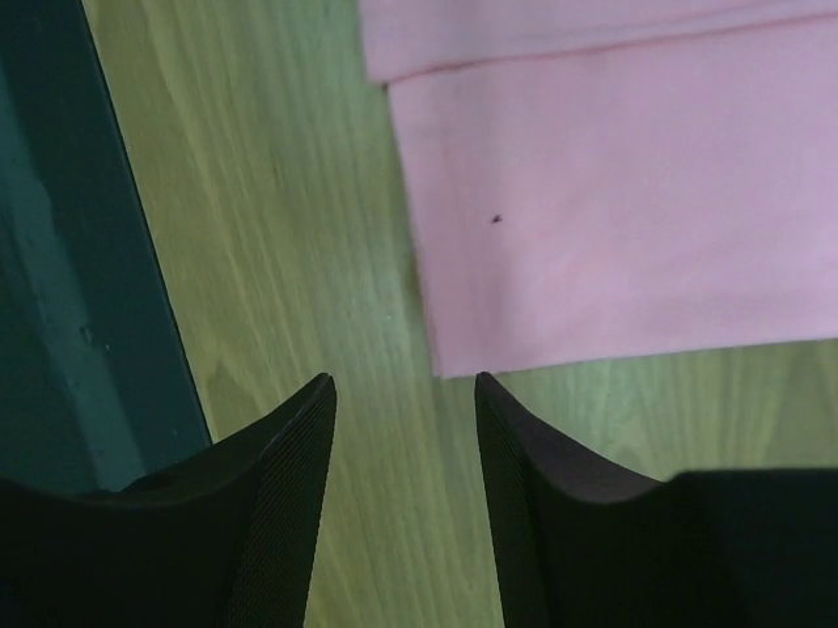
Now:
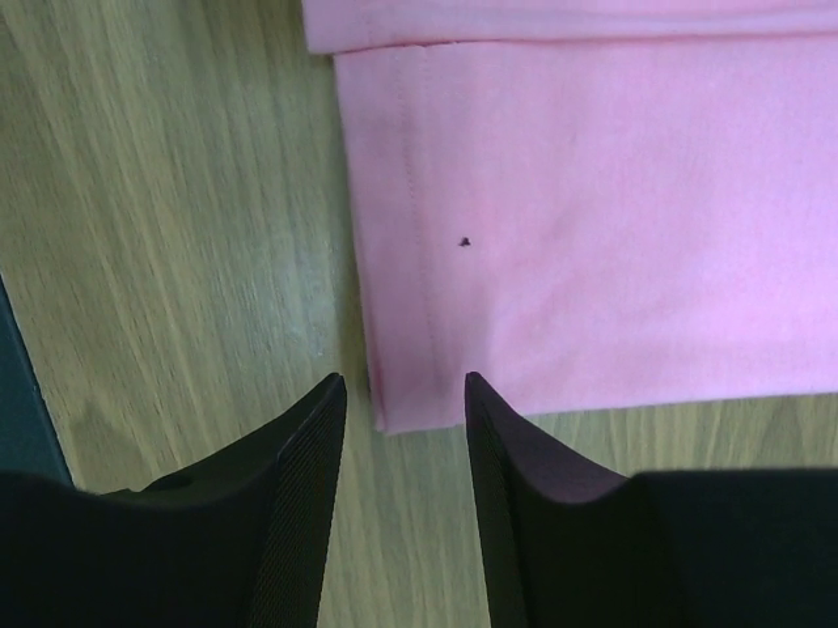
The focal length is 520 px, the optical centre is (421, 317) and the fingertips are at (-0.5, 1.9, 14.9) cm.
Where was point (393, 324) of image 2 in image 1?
[442, 288]
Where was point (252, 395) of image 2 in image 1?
[337, 353]
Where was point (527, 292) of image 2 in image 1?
[551, 258]
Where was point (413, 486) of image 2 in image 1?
[468, 425]
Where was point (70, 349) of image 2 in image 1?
[205, 321]
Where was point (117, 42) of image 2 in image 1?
[237, 91]
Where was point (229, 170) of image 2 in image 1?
[315, 176]
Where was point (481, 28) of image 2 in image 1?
[496, 50]
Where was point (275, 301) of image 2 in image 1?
[353, 277]
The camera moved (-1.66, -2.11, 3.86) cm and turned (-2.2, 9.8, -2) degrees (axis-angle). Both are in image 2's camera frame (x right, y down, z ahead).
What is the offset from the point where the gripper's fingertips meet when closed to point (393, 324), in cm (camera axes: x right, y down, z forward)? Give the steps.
Match in image 1: (442, 288)
Lens distortion: small
Corrected for the turn = (442, 288) rotated by (2.2, -9.8, 2) degrees = (354, 267)
Parallax in y = 267 - 324 = -57 px
Pixels from centre = 267 - 317 = -50 px
Depth = (focal length · move down - pixels from centre · move ahead) / parallax = (520 · (-2.11) - (-50) · 3.86) / (-57) = (-1097.2 - (-193)) / (-57) = -904.2 / (-57) = 15.9 cm
Right of the camera = (x - centre x) · depth / focal length = (393 - 421) · 15.9 / 520 = -0.9 cm
Down from the camera = (y - centre y) · depth / focal length = (324 - 317) · 15.9 / 520 = 0.2 cm
Offset = (right, down, depth) - fingertips = (-0.9, 0.2, 15.9) - (-0.5, 1.9, 14.9) = (-0.4, -1.7, 1.0) cm
Between the fingers? no
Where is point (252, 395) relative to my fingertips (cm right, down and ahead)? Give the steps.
Match in image 1: (337, 353)
Lens distortion: small
Corrected for the turn = (337, 353) rotated by (2.2, -9.8, 2) degrees = (242, 329)
Parallax in y = 329 - 395 = -66 px
Pixels from centre = 329 - 317 = 12 px
Depth = (focal length · move down - pixels from centre · move ahead) / parallax = (520 · (-2.11) - 12 · 3.86) / (-66) = (-1097.2 - 46.32) / (-66) = -1143.52 / (-66) = 17.3 cm
Right of the camera = (x - centre x) · depth / focal length = (252 - 421) · 17.3 / 520 = -5.6 cm
Down from the camera = (y - centre y) · depth / focal length = (395 - 317) · 17.3 / 520 = 2.6 cm
Offset = (right, down, depth) - fingertips = (-5.6, 2.6, 17.3) - (-0.5, 1.9, 14.9) = (-5.1, 0.7, 2.4) cm
Between the fingers? no
